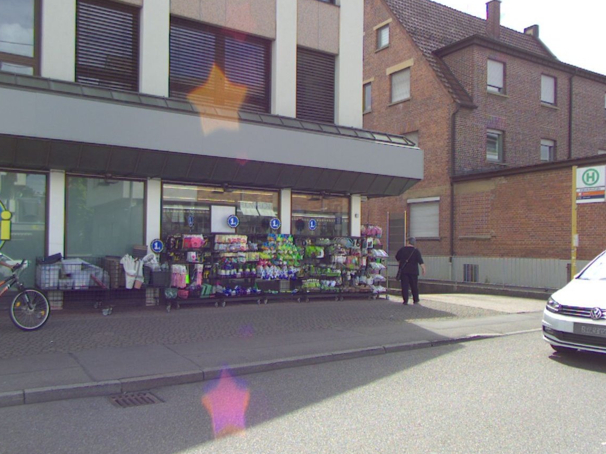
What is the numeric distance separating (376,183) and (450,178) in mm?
10322

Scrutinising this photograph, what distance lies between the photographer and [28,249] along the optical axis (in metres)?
9.06

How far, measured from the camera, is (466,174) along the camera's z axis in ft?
71.0

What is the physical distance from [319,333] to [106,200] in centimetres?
490

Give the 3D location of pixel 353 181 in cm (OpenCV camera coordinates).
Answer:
(116, -104, 1265)

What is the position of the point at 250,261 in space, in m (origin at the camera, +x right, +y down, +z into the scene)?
(-1.18, 0.72, 11.42)

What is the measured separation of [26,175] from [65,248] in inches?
58.4

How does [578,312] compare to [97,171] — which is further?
[97,171]

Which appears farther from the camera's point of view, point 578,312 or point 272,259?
point 272,259

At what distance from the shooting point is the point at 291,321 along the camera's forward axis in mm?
9347

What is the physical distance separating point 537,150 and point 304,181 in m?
20.2

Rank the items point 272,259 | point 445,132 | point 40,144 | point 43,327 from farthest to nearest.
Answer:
point 445,132
point 272,259
point 40,144
point 43,327

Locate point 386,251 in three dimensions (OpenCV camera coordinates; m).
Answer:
(2.37, 0.67, 15.44)

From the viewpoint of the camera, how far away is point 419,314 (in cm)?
1095

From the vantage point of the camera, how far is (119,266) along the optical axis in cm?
932

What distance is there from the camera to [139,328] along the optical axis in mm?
8049

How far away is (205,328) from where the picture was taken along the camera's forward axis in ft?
27.2

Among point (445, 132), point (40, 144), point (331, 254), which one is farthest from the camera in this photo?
point (445, 132)

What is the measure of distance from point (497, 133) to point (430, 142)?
11.2 ft

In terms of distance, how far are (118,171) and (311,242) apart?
4.80 meters

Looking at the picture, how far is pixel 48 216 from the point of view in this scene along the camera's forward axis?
9.22 meters

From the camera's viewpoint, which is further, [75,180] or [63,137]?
[75,180]

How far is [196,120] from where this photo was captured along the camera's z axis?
32.6ft
